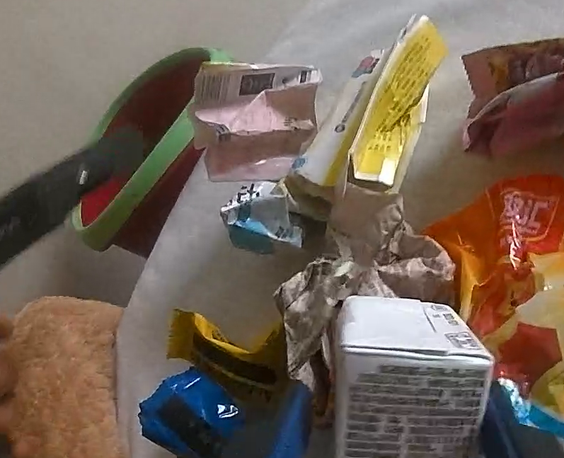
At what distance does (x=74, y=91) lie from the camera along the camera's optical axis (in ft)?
1.828

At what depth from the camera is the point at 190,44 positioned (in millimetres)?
641

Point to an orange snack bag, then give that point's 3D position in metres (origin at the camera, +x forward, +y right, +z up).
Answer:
(541, 262), at (0.146, 0.099, -0.011)

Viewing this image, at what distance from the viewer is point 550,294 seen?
13.6 cm

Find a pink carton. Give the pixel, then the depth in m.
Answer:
(251, 121), 0.243 m

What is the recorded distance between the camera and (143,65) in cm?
60.9

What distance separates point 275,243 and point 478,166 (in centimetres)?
11.8

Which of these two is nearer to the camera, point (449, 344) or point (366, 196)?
point (449, 344)

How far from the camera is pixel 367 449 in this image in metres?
0.092

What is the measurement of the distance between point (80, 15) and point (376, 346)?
2.052 feet

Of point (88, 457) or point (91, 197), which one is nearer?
point (88, 457)

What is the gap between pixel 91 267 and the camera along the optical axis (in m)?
0.664

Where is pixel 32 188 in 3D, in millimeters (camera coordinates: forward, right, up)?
(129, -85, 16)

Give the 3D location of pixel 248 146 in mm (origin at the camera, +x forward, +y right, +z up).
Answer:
(245, -20, 46)

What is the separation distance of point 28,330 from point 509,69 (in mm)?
397

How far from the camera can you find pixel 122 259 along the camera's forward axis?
69.5 cm

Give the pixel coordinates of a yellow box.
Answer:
(386, 107)

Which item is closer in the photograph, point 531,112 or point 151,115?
point 531,112

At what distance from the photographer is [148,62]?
0.611 meters

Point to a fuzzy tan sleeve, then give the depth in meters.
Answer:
(60,376), 0.289 meters

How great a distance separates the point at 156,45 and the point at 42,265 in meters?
0.365
